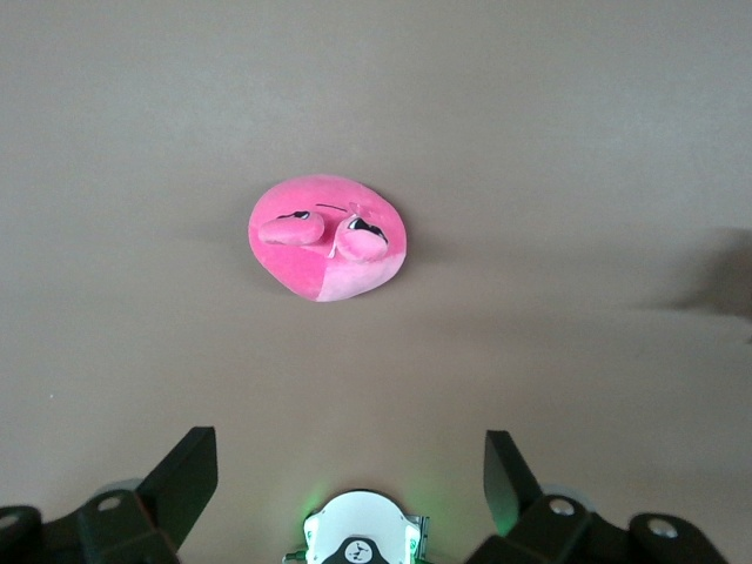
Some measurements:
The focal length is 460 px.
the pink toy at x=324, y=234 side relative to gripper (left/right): left
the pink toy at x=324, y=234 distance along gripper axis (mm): 298
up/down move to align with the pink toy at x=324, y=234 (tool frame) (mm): up: 89
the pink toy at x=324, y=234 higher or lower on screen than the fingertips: higher
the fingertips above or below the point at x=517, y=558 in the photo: above
